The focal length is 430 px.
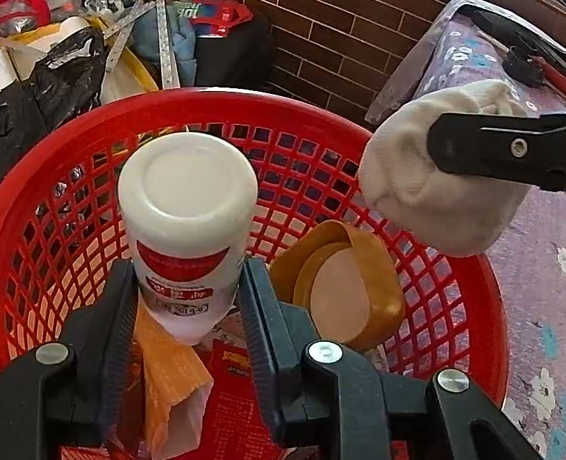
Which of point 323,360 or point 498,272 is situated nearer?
point 323,360

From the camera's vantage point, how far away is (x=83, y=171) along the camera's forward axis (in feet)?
0.55

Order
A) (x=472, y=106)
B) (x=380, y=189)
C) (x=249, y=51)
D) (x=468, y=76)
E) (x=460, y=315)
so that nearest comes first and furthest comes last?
(x=472, y=106), (x=380, y=189), (x=460, y=315), (x=468, y=76), (x=249, y=51)

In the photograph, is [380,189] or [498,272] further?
[498,272]

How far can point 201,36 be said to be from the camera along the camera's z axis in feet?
2.60

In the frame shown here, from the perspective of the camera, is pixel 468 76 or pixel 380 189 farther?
pixel 468 76

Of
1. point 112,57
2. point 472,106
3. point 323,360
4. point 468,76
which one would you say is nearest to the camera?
point 323,360

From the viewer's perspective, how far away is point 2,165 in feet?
1.52

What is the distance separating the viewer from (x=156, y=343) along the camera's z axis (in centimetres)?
20.1

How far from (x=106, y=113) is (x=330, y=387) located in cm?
14.5

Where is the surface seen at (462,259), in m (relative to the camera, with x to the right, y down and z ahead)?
(0.084, 0.016, 0.186)

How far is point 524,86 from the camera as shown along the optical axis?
0.46 meters

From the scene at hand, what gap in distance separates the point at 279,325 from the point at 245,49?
0.86 meters

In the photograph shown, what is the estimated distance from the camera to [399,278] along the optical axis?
0.20 meters

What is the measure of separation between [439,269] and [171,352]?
0.441 ft

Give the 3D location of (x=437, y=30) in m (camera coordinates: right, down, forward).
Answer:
(0.260, -0.298, 0.594)

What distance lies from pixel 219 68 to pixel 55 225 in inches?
28.00

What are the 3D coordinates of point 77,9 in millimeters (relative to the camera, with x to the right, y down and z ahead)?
(-394, -431, 686)

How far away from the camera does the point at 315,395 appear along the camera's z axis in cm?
8.0

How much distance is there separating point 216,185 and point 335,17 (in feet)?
3.09

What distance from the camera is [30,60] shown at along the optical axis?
57.1 cm

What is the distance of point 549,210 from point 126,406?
0.31m

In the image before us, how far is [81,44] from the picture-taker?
1.589 feet
